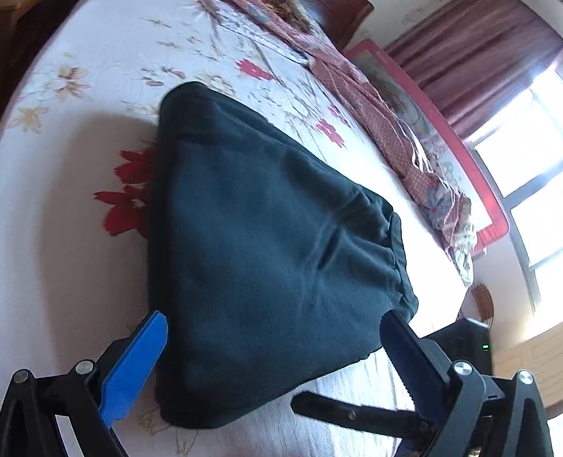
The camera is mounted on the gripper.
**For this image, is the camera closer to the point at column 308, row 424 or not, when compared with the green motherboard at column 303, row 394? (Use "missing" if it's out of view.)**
missing

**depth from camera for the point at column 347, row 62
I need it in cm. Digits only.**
98.8

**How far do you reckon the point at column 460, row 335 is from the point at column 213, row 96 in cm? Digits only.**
30.1

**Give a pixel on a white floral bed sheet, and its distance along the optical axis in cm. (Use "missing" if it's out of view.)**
column 59, row 220, 12.0 cm

